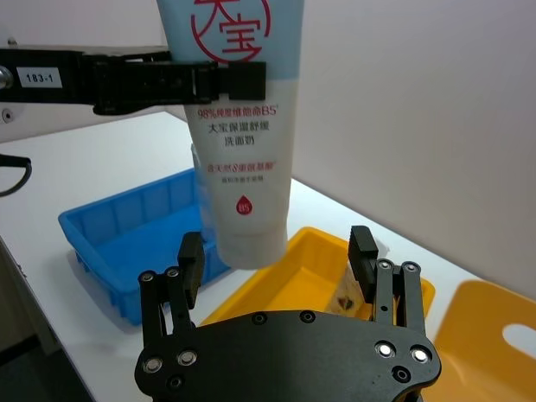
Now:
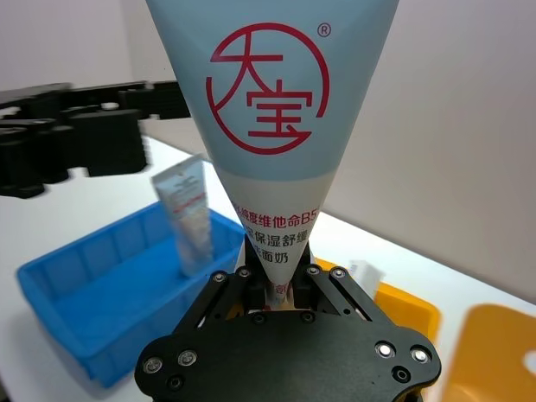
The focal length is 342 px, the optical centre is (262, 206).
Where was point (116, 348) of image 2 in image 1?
hidden
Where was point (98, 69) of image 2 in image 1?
[130, 42]
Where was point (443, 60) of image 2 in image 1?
[462, 66]
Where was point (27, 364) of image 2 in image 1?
[64, 299]
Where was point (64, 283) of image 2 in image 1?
[96, 234]
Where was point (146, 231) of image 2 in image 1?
[171, 197]
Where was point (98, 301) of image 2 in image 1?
[126, 253]
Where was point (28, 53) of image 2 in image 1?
[68, 20]
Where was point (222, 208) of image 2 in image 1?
hidden
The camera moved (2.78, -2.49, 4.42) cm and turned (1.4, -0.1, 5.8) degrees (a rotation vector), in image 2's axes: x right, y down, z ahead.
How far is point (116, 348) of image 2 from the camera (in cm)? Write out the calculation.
Match in image 1: hidden, so can't triangulate
Depth ≈ 33.8 cm
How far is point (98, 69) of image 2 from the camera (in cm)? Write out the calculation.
Match in image 1: (130, 42)
Lens distortion: small
Without the rotation = (130, 42) rotated by (-1.4, 0.1, -5.8) degrees = (117, 66)
Shift in x = 117 - 98 = 19 px
Pixels from centre = 117 - 262 = -145 px
Depth = (focal length · move right - pixels from centre · move ahead) / shift = (342 · 2.78 - (-145) · 4.42) / 19 = (950.76 - (-640.9)) / 19 = 1591.66 / 19 = 83.8 cm
